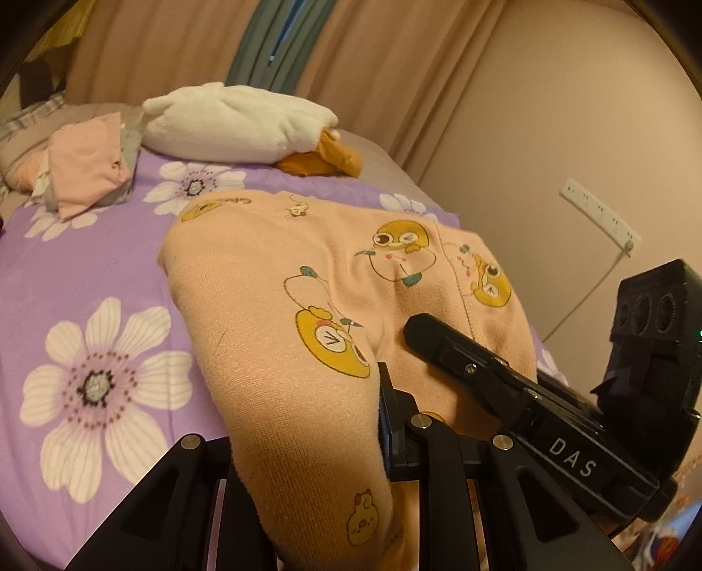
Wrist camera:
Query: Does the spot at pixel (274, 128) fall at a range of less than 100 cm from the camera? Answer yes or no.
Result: Yes.
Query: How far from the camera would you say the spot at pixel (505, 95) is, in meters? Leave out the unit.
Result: 0.967
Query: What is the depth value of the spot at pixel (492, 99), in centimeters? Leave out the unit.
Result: 104.5
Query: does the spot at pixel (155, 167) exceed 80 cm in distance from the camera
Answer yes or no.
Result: No.
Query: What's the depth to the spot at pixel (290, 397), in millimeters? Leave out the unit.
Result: 68
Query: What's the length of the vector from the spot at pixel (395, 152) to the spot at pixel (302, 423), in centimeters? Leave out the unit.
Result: 163.6
